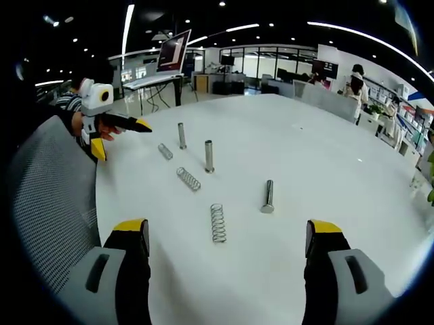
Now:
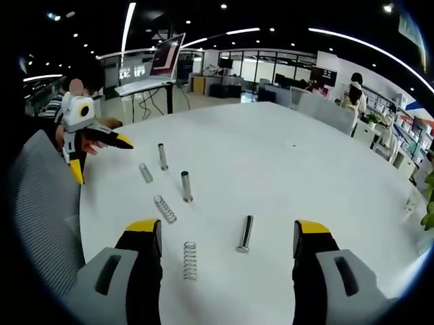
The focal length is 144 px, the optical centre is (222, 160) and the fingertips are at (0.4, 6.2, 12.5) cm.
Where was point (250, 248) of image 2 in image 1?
[274, 206]
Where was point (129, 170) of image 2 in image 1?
[147, 152]
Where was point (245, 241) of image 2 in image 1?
[268, 200]
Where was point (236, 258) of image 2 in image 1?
[261, 218]
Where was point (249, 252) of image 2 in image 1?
[274, 213]
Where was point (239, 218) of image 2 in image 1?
[259, 183]
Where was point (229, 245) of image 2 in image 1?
[253, 206]
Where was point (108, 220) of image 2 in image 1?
[129, 195]
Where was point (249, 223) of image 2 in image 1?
[269, 186]
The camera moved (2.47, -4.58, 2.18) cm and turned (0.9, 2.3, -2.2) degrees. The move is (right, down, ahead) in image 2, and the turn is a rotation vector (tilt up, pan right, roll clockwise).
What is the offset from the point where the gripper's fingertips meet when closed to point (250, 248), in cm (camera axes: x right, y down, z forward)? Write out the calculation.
In image 1: (274, 206)
Lens distortion: too large to triangulate
Depth by eye: about 16.5 cm
Right of the camera: about 3.8 cm
Down from the camera: about 11.8 cm
Offset = (right, down, depth) - fingertips = (3.8, 11.8, 16.5) - (0.4, 6.2, 12.5) = (3.4, 5.6, 4.0) cm
Between the fingers? no
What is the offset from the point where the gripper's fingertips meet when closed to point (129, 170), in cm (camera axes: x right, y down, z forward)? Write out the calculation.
In image 1: (147, 152)
Lens distortion: too large to triangulate
Depth by eye: about 27.4 cm
Right of the camera: about -20.9 cm
Down from the camera: about 2.4 cm
Offset = (right, down, depth) - fingertips = (-20.9, 2.4, 27.4) - (0.4, 6.2, 12.5) = (-21.3, -3.8, 14.9) cm
Between the fingers? no
